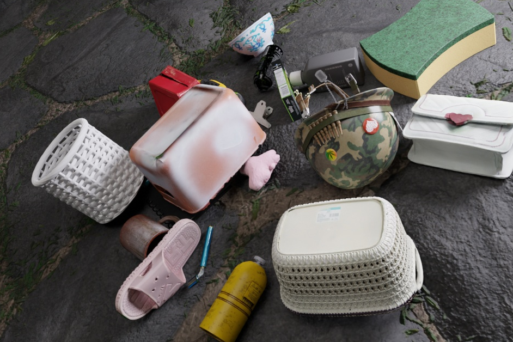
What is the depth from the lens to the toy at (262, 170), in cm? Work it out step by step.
Edges: (274, 149), (249, 187)
True span across the view ≈ 10.1 cm
Span in the image = √((274 - 249)² + (187 - 149)²) = 45 px
Focal length ≈ 500 px
Distance from the camera = focal length × true span / span in the image = 500 × 10.1 / 45 = 112.2 cm
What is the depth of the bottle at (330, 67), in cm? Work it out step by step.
Edges: (289, 74), (363, 65)
True span across the view ≈ 18.2 cm
Span in the image = √((363 - 289)² + (74 - 65)²) = 75 px
Distance from the camera = focal length × true span / span in the image = 500 × 18.2 / 75 = 121.3 cm
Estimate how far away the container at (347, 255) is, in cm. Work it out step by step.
Edges: (271, 255), (420, 256)
True span across the view ≈ 25.6 cm
Span in the image = √((420 - 271)² + (256 - 255)²) = 149 px
Distance from the camera = focal length × true span / span in the image = 500 × 25.6 / 149 = 85.9 cm
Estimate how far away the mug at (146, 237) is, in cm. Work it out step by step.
Edges: (175, 216), (137, 258)
True span across the view ≈ 12.3 cm
Span in the image = √((175 - 137)² + (258 - 216)²) = 57 px
Distance from the camera = focal length × true span / span in the image = 500 × 12.3 / 57 = 107.9 cm
